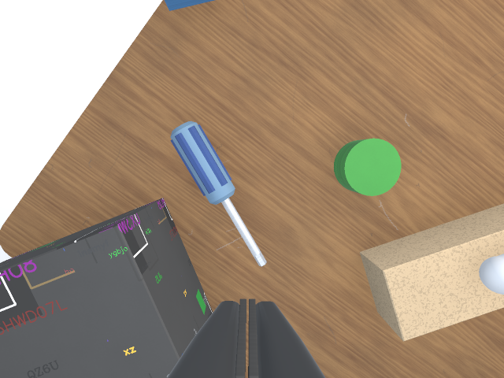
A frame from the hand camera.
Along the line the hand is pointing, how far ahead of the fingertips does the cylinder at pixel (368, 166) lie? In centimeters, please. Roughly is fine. Something like 14 cm.
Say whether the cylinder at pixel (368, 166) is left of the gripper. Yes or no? No
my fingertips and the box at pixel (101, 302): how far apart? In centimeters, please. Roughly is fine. My estimate: 10 cm.
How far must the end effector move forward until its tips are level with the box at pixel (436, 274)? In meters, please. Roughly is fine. The box at pixel (436, 274): 0.12 m.
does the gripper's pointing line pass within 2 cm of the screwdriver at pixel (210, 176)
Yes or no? No
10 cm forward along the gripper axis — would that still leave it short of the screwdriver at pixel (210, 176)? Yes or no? Yes
